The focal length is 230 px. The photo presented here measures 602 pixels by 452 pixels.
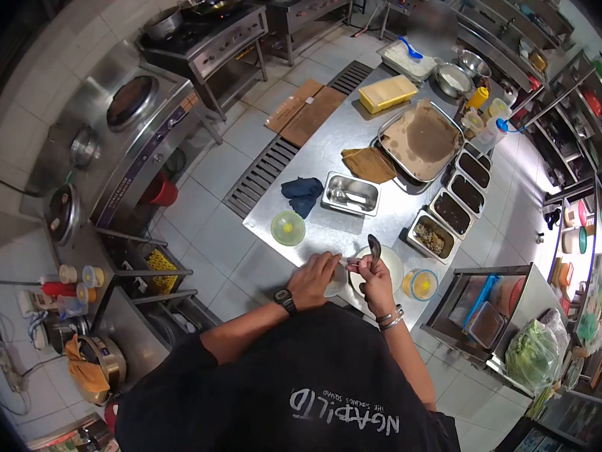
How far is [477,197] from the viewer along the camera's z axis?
2.095 ft

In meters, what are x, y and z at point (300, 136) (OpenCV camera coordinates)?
(-0.008, -0.662, 1.627)

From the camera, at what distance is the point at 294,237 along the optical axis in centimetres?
71.3

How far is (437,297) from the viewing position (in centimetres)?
135.3

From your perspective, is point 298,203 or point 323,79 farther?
point 323,79

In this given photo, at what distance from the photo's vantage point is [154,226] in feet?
4.95

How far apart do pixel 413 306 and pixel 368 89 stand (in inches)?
32.52

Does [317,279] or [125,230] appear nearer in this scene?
[317,279]

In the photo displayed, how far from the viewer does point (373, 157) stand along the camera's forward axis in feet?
2.51

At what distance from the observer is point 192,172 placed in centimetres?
159.2

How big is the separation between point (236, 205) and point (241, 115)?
2.438 feet

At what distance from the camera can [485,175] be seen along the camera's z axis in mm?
656

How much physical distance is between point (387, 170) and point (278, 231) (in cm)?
43.7

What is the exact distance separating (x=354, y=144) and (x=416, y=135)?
261 millimetres

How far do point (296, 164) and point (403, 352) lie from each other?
66.0 centimetres

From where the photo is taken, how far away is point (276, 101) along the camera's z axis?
165.3 cm

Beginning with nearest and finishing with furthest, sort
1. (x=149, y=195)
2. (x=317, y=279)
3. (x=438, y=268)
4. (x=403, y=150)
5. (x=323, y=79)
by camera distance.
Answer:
(x=317, y=279), (x=438, y=268), (x=403, y=150), (x=149, y=195), (x=323, y=79)

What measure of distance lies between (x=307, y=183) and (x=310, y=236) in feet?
0.57

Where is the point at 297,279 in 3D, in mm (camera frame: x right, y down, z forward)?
(-8, 120, 512)

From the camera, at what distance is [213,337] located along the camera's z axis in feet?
1.35

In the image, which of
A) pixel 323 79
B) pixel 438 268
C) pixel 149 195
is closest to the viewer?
pixel 438 268

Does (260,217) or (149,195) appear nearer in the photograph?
(260,217)

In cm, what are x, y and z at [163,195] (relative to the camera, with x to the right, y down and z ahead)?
(-95.9, -21.2, 139.9)
